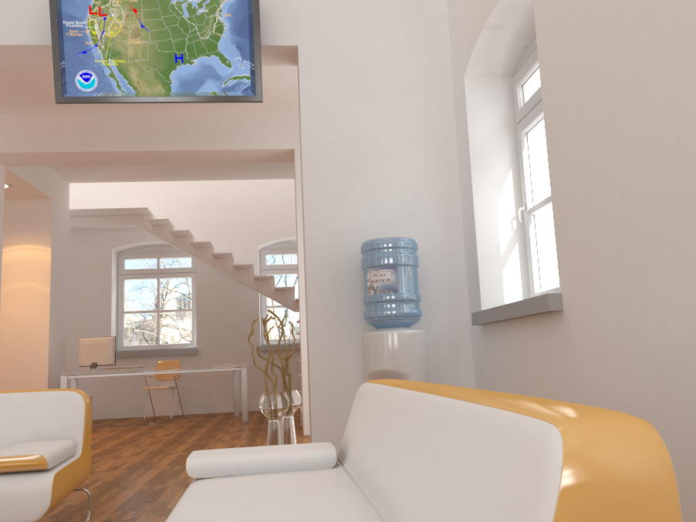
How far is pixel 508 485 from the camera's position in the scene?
0.97 meters

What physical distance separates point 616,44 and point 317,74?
2706mm

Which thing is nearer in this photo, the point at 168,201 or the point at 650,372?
the point at 650,372

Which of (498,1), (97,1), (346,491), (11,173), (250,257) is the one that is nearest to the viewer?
(346,491)

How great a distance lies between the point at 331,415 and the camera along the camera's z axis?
457 centimetres

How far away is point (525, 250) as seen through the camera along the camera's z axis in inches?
178

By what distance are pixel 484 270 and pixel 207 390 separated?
23.7ft

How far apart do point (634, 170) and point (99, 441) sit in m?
6.46

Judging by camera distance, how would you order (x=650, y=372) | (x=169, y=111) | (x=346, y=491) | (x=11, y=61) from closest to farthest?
(x=346, y=491)
(x=650, y=372)
(x=11, y=61)
(x=169, y=111)

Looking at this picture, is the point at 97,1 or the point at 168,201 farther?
the point at 168,201

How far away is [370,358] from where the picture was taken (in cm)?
427

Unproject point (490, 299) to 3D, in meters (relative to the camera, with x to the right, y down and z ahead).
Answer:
(0.93, 0.25, 4.46)

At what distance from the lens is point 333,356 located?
4618 millimetres

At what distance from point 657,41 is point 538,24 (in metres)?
1.13

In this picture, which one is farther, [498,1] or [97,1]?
[97,1]

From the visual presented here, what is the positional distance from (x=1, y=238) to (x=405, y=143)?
4.87 m

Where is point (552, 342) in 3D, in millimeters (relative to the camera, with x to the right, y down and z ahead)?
(979, 392, 3277)

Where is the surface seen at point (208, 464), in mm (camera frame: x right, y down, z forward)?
(-485, 710, 2408)

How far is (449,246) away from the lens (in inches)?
189

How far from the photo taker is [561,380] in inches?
125

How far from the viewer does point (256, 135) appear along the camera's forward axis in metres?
7.32

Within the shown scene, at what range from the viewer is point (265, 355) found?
35.7 ft

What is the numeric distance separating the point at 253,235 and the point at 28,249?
3430 millimetres
